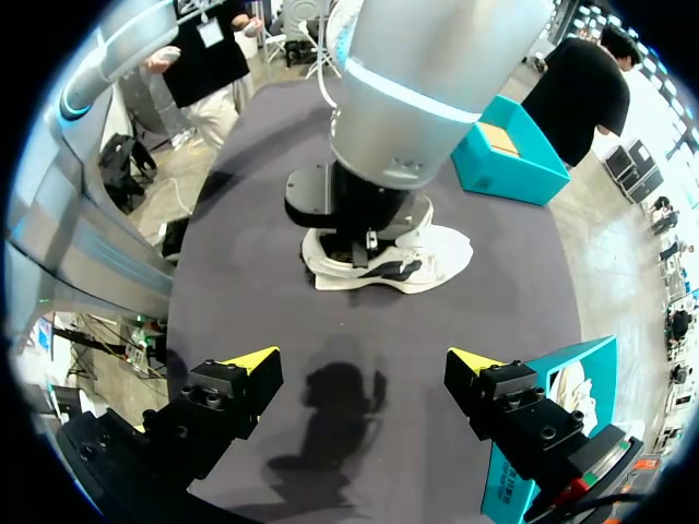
Q: How far into the scene is the point at (478,321), counting from the camera in centimeters?
A: That's 38.8cm.
Q: Say which is nearer to the lens: the point at (192,171) or the point at (404,355).
A: The point at (404,355) is closer.
Q: Is the distance from the camera to the point at (372,111) greater than the distance to the point at (454,237)? Reply YES or NO.
A: NO
Q: Estimate, in the real 3D scene, the distance from the point at (178,316) to the point at (454,237). Use centimeters.
A: Around 54.8cm.
Q: For this image, determine the depth of the point at (178,316). Use centimeters.
A: The camera is 33.9cm from the point at (178,316).
Q: How far from the camera would you say the point at (427,347) is in centimeters?
A: Estimated at 36.6cm.
